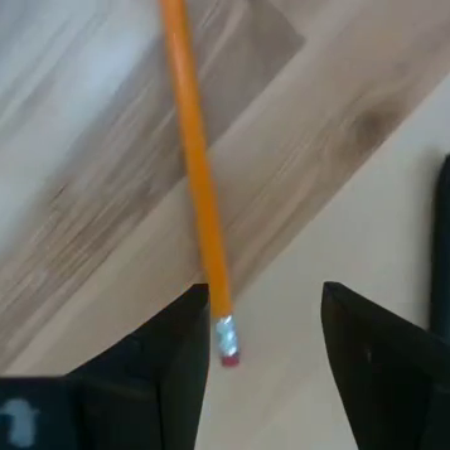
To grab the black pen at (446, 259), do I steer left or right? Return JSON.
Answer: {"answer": "right"}
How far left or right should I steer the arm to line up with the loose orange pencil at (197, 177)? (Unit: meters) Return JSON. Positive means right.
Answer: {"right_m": -0.022}
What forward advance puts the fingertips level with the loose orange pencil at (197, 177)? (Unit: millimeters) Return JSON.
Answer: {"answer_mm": 37}
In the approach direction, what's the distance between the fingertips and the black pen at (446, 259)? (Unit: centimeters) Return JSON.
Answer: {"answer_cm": 4.0}
